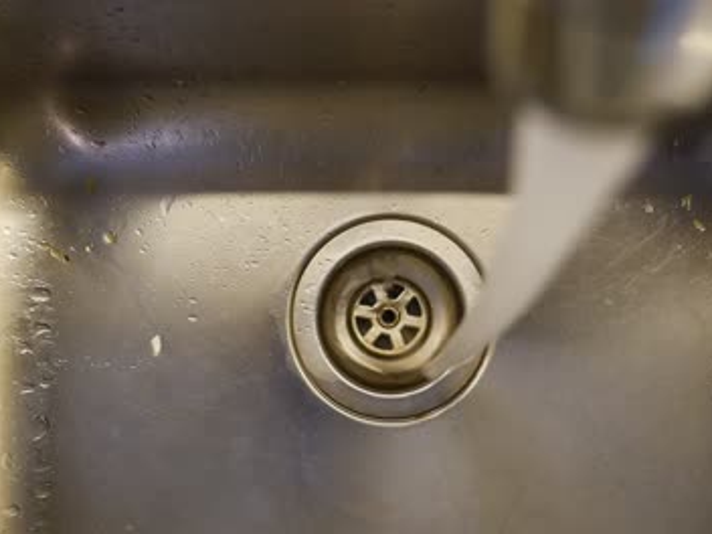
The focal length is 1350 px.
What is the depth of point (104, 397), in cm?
53.1
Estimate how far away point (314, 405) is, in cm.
53.3
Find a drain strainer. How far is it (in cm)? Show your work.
Location: (383, 320)
Endpoints: (369, 421), (397, 219)
Span in the image = √((397 - 369)² + (421 - 219)²) = 204 px
Actual span ≈ 8.3 cm
Distance = focal length · actual span / span in the image = 1350 · 8.3 / 204 = 54.9 cm
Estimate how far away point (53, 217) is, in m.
0.54
